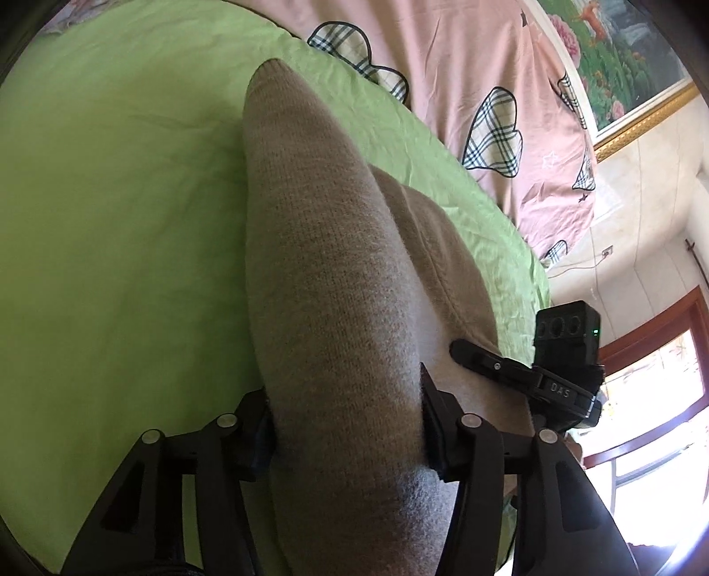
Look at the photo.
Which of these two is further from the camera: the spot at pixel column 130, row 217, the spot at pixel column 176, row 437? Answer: the spot at pixel column 130, row 217
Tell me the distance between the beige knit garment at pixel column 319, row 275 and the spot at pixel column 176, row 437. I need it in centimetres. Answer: 7.6 centimeters
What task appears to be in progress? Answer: Folding or handling a garment
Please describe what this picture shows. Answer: Black grippers hold a grayish-brown piece of fabric above a green sheet, with a pink patterned cloth, a framed painting and a bright brown-framed opening in the background.
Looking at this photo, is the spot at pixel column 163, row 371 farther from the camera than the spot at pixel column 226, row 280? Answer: no
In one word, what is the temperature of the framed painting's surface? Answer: Unknown
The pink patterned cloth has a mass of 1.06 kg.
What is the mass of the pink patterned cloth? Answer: The pink patterned cloth has a mass of 1.06 kg.
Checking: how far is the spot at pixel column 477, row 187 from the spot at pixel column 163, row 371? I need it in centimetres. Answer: 60.8 centimeters
